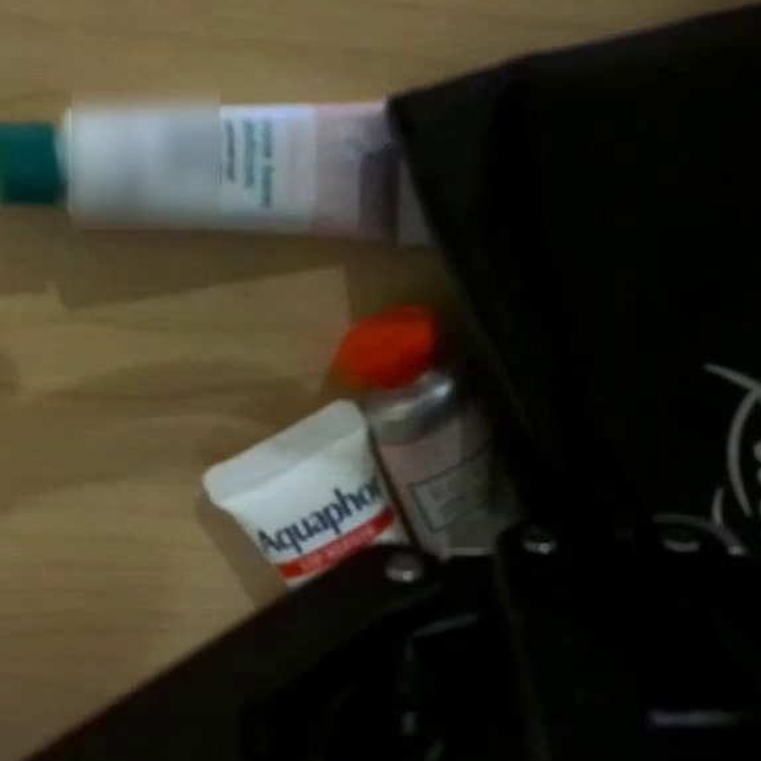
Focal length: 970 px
Calculate the distance from the green cap located at [25, 139] to the tube located at [284, 170]. Answer in cm.
3.7 centimetres
Please work out how wide the orange-red cap located at [385, 355] is. Answer in cm.
1.7 centimetres
Depth estimate for the tube located at [284, 170], please. Answer in cm.
14.7 centimetres
